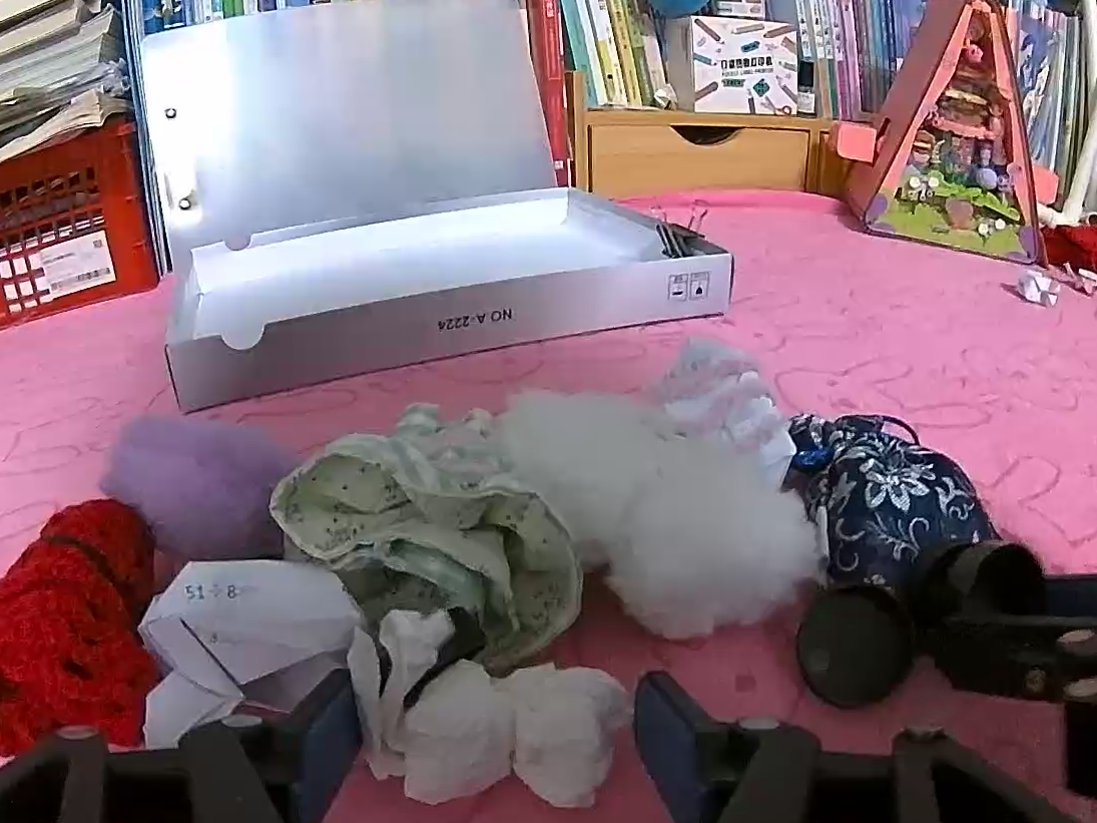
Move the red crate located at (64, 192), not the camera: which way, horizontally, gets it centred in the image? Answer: right
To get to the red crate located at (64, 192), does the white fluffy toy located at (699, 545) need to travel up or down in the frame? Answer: up
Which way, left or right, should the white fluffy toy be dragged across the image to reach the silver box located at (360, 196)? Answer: left
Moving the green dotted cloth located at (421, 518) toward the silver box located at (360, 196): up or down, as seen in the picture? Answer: up
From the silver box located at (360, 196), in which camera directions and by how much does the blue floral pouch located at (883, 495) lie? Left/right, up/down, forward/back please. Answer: right: 226 millimeters, down: 245 millimeters, back: 348 millimeters
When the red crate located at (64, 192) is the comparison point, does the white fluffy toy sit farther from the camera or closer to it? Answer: closer
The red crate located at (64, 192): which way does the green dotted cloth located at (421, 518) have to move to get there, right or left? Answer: left
